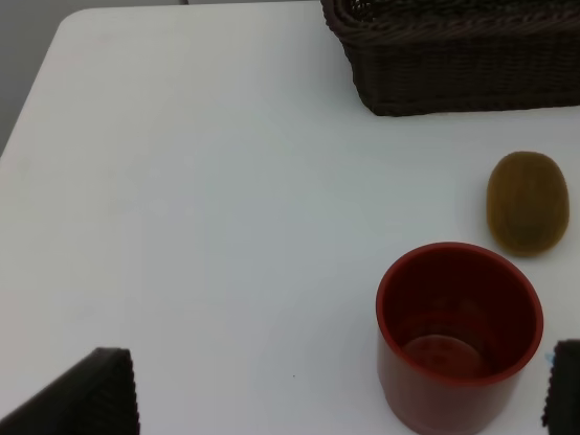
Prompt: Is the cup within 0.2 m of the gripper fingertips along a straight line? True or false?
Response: false

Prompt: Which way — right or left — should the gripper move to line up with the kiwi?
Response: right

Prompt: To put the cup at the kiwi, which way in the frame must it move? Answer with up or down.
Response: up

